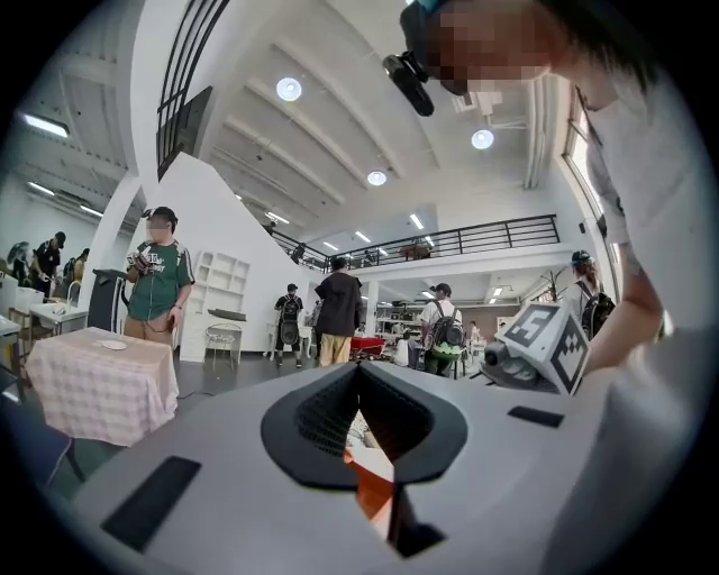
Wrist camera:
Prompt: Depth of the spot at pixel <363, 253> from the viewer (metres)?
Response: 6.55 m

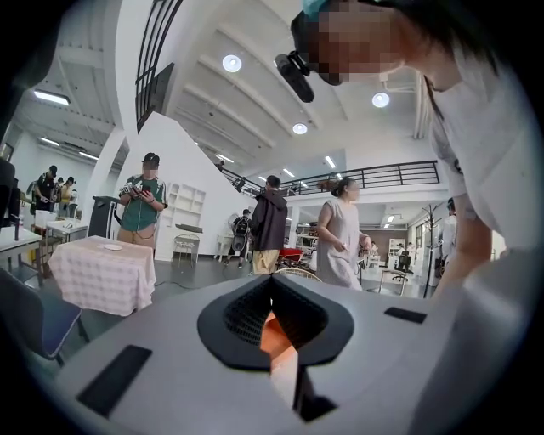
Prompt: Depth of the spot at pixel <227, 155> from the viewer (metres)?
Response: 6.54 m

